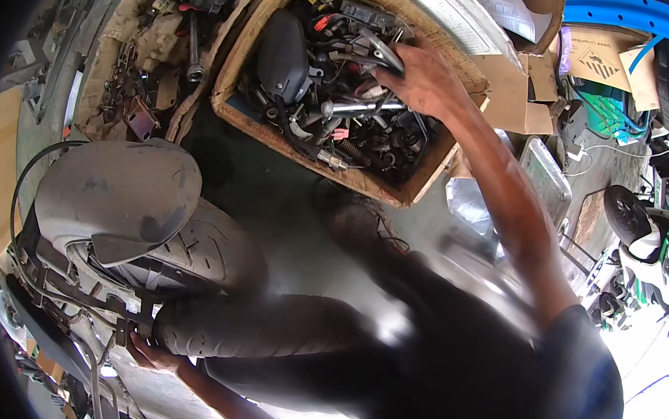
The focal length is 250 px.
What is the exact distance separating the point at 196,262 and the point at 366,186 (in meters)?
0.271

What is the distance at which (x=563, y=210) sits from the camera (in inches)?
22.99

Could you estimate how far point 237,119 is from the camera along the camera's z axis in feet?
1.001

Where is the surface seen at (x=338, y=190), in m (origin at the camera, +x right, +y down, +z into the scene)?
(0.008, -0.038, 0.484)

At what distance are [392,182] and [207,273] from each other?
33.2 centimetres

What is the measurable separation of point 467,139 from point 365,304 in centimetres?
68.0

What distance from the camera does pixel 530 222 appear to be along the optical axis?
0.220 meters

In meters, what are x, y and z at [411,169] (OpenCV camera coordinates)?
(0.137, -0.071, 0.419)

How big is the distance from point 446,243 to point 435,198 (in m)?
0.162

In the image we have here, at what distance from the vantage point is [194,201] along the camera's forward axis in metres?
0.209

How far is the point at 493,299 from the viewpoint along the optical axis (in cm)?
70.2

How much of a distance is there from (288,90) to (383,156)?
203 mm

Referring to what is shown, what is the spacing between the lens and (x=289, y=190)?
0.469 meters

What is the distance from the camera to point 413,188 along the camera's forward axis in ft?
1.316

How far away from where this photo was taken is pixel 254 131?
1.043ft

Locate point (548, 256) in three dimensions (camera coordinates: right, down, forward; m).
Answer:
(0.252, 0.057, 0.205)

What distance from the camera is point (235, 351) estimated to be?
27.2cm
